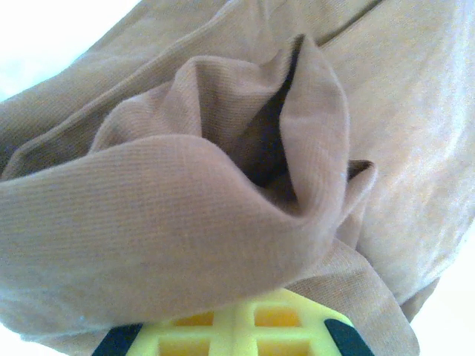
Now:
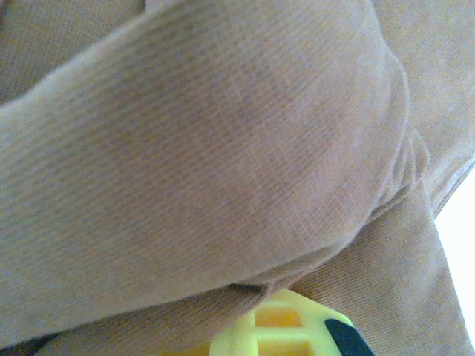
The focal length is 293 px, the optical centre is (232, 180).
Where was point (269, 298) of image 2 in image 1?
moved
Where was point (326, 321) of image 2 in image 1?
on the gripper
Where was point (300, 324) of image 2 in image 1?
on the gripper
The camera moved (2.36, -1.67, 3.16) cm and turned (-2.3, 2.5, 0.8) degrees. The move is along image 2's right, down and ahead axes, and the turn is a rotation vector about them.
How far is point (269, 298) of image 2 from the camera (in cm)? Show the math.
Match in image 1: it moved, so can't triangulate
Depth ≈ 7.2 cm
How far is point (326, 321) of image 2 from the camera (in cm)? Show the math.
Match in image 1: it moves with the camera, so can't triangulate
Depth ≈ 6.4 cm
